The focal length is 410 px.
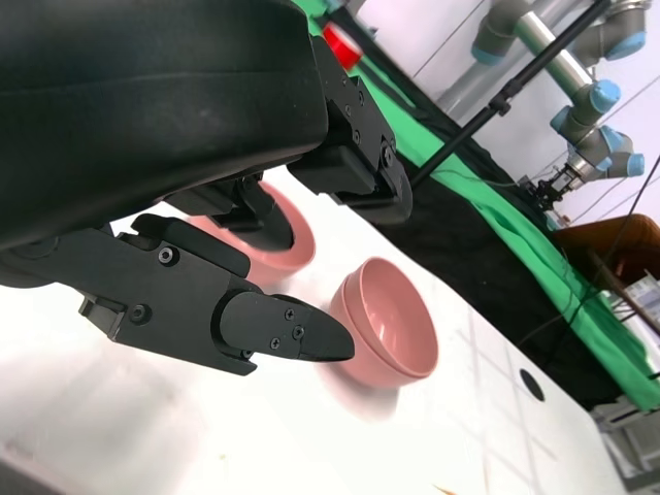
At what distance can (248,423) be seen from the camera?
27.9 centimetres

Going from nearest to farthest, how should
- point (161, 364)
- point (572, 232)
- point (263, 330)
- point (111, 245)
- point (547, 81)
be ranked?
point (111, 245), point (263, 330), point (161, 364), point (572, 232), point (547, 81)

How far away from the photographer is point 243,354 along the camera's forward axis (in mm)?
111

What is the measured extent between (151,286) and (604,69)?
2.121 meters

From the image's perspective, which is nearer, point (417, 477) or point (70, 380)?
point (70, 380)

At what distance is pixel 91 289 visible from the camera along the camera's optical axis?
0.260 feet

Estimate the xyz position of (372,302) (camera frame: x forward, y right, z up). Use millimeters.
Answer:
(431, 39, -58)

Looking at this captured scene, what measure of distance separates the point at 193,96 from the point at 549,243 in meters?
1.183

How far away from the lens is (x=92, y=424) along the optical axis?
21.5cm

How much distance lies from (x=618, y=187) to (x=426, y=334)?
1.668 m

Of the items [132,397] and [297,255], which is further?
[297,255]

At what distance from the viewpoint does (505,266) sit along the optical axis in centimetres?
89.6

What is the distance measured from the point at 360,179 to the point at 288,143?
45mm

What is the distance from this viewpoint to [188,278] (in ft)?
0.315

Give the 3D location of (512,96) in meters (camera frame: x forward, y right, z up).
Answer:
(0.746, 0.324, 0.278)

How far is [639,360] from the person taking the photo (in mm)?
944

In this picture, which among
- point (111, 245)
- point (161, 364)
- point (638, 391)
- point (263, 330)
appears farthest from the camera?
point (638, 391)

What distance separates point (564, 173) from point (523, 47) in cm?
70.2

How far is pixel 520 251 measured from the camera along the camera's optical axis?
882mm

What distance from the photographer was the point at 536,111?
1.792m

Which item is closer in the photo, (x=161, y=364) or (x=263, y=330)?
(x=263, y=330)

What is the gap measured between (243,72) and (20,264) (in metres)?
0.050

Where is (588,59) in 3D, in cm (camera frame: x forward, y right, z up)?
(146.8, 91.8, 68.5)
